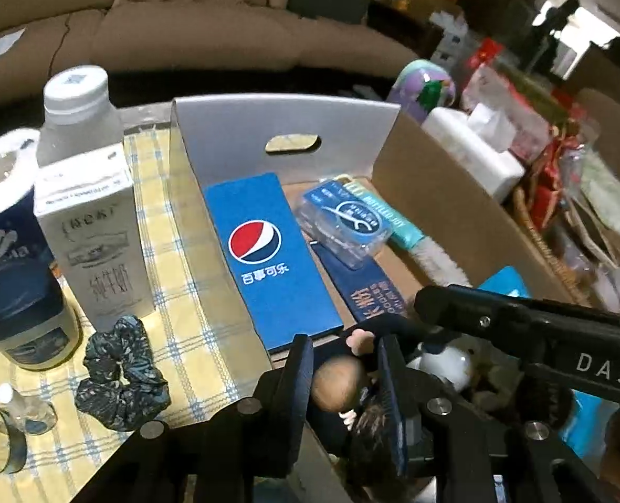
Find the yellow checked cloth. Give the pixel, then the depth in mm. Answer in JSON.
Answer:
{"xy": [191, 303], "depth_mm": 243}

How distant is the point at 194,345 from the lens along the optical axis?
222 mm

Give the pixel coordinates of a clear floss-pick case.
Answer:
(346, 222)

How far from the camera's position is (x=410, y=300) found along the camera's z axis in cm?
30.2

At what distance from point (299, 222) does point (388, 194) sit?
134 mm

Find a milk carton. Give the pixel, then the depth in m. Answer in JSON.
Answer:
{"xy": [94, 240], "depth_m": 0.143}

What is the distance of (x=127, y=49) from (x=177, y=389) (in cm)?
84.7

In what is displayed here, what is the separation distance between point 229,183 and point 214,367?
0.542 feet

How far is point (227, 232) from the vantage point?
0.849ft

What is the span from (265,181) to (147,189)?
12.5cm

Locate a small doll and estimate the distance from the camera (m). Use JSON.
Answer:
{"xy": [335, 389], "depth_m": 0.200}

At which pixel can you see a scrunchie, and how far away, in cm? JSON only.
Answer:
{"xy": [120, 376], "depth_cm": 18.0}

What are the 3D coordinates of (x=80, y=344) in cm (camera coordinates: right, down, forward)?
(-17.3, 6.6, 19.0)

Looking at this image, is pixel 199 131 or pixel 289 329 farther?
pixel 199 131

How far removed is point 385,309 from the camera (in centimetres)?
28.2

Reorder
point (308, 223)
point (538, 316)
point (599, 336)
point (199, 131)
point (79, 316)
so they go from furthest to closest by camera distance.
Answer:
1. point (308, 223)
2. point (199, 131)
3. point (79, 316)
4. point (538, 316)
5. point (599, 336)

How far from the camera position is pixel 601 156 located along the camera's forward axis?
1.031m

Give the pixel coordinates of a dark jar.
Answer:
(23,313)

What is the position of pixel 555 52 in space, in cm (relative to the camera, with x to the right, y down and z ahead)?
(220.9, -193.1, 194.6)

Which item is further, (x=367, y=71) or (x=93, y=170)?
(x=367, y=71)

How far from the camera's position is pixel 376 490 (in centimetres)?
13.5

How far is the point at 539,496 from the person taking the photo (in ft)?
0.123

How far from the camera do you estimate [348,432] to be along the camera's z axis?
0.192 metres
